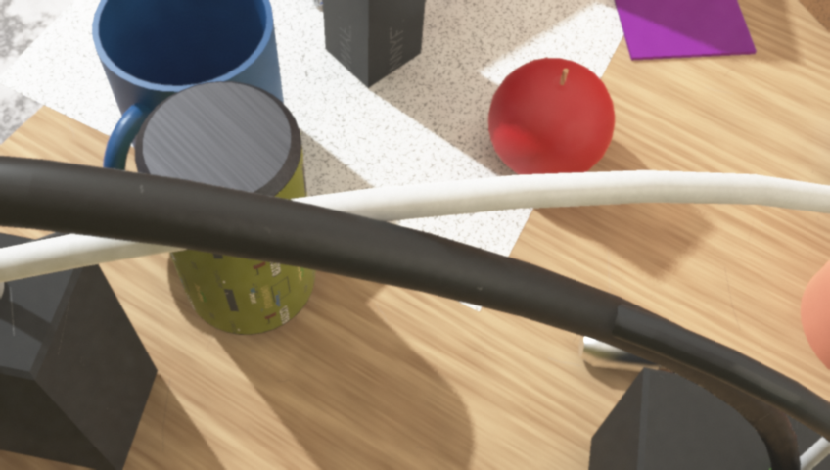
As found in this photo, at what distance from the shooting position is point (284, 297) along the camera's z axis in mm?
420

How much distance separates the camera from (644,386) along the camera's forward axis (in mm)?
340

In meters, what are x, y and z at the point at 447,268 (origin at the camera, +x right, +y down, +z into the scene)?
(0.005, 0.005, 0.135)

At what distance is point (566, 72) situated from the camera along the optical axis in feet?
1.46

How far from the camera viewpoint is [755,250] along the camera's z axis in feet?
1.58

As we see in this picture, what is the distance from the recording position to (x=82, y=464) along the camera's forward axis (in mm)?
402

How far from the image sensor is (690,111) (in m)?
0.53

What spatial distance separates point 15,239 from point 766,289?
0.36 metres

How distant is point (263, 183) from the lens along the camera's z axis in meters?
0.34

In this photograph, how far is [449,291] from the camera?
137 millimetres

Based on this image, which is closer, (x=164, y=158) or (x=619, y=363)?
(x=164, y=158)

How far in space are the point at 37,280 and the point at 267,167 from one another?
3.65 inches

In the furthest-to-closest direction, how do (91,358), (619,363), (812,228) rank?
(812,228), (619,363), (91,358)

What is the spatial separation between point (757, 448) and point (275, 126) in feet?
0.72

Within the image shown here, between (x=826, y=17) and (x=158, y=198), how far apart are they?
0.55 meters

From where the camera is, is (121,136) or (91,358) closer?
(91,358)

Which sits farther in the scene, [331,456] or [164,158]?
[331,456]

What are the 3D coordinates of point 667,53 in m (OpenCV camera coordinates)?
(0.154, -0.111, 0.545)

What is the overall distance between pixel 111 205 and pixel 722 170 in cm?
44.9

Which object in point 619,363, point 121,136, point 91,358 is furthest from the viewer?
point 619,363

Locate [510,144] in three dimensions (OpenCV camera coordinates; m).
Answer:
(0.049, -0.047, 0.461)

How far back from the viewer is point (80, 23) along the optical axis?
0.54m

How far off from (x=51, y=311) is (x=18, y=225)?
0.695 ft
